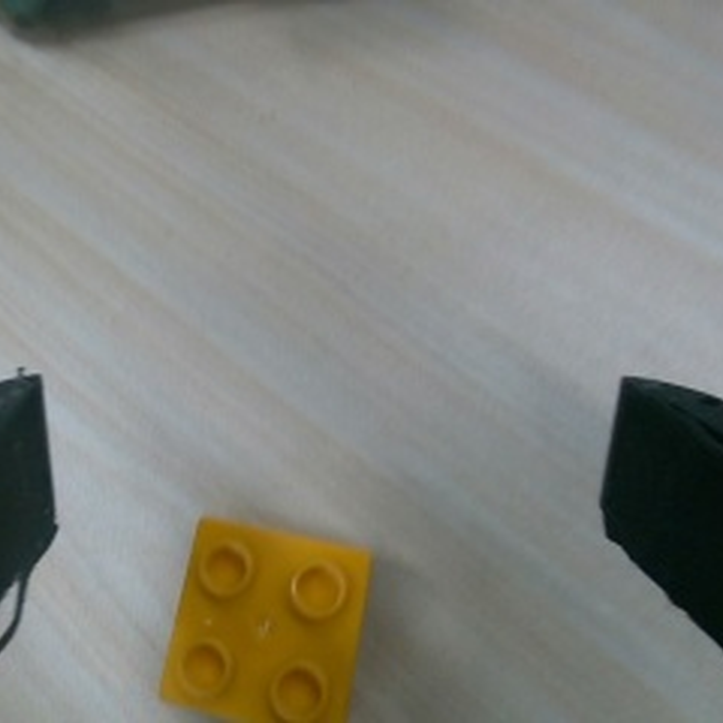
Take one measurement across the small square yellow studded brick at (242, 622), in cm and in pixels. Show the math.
Physical size ~ 3.1 cm
Edges: (178, 610), (358, 646)
Apparent size = sqrt((358 - 178)**2 + (646 - 610)**2) = 184 px
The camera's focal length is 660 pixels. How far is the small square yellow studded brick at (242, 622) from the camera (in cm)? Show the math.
Depth = focal length * physical size / apparent size = 660 * 3.1 / 184 = 11.1 cm
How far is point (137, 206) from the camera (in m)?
0.16
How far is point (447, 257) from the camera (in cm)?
14.8
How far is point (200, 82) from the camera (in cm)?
17.3
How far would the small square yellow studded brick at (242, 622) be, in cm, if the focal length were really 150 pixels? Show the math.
Depth = focal length * physical size / apparent size = 150 * 3.1 / 184 = 2.5 cm
